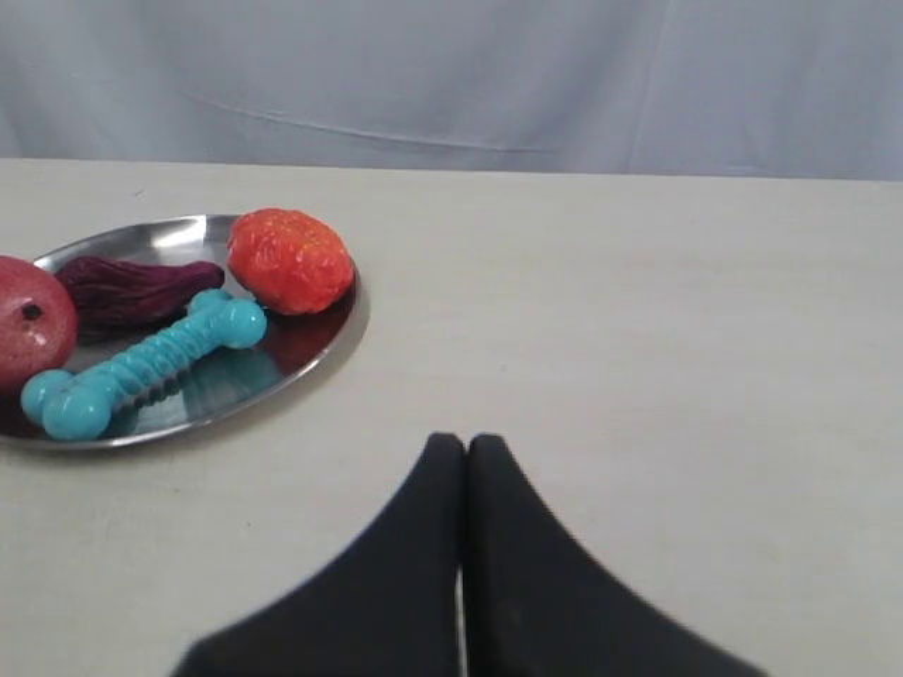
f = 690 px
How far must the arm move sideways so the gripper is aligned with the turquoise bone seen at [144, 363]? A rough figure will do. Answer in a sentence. Measured left/right from the fingertips, the turquoise bone seen at [144, 363] sits 176 mm to the left.
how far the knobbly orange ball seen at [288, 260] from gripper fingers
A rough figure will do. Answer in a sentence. The straight-line distance between the gripper tips and the knobbly orange ball seen at [288, 260] is 366 mm.
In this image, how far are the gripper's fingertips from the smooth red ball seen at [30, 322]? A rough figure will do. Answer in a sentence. The distance separating the smooth red ball seen at [30, 322] from the fingertips is 370 mm.
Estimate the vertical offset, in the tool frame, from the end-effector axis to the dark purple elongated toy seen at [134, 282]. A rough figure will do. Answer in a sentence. In gripper coordinates, the vertical correction needed to align with the dark purple elongated toy seen at [134, 282] is 70 mm down.
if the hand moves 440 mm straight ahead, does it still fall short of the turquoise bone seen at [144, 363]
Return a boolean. false
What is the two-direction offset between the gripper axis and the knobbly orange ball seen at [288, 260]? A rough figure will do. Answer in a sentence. To line the gripper up with the knobbly orange ball seen at [288, 260] in its own frame, it should move 105 mm to the left and 57 mm down.
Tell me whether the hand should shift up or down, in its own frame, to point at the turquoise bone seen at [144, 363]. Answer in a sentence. In the tool frame, the vertical direction toward the turquoise bone seen at [144, 363] is down.
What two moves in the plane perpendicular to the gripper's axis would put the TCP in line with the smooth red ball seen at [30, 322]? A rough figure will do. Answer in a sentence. The in-plane displacement from the gripper axis to the smooth red ball seen at [30, 322] amounts to 237 mm to the left and 73 mm down.
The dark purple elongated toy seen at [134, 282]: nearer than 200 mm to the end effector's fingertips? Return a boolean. false
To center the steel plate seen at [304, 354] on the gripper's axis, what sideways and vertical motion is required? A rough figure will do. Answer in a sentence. To line the gripper up with the steel plate seen at [304, 354] in its own frame, it should move 90 mm to the left and 106 mm down.
